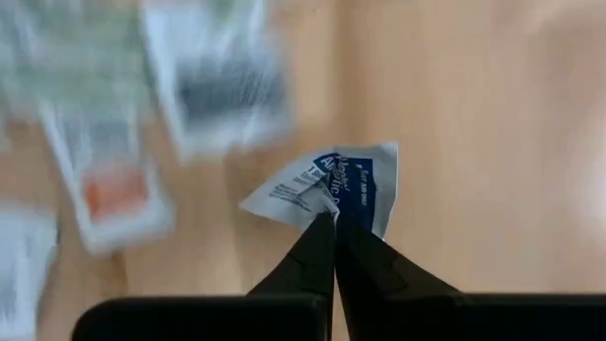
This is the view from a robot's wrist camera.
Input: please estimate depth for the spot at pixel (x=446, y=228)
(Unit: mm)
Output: I'd estimate 134 millimetres.
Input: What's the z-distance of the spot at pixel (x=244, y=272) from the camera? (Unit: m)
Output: Roughly 0.129 metres from the viewpoint.
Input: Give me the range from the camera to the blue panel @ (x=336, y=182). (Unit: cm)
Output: It's about 11.2 centimetres away.
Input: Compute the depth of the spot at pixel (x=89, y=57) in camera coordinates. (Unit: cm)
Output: Somewhere near 11.6 centimetres.
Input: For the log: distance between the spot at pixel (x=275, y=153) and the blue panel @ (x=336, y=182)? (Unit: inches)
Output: That's roughly 1.2 inches.
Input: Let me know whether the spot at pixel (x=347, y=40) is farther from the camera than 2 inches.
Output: Yes
